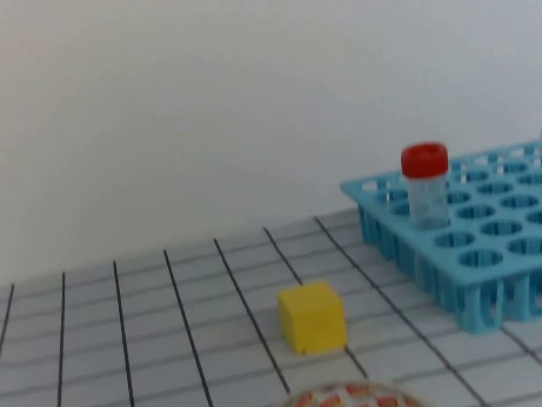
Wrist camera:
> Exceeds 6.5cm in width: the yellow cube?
Nope.
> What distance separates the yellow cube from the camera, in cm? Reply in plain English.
The range from the camera to the yellow cube is 48.5cm.
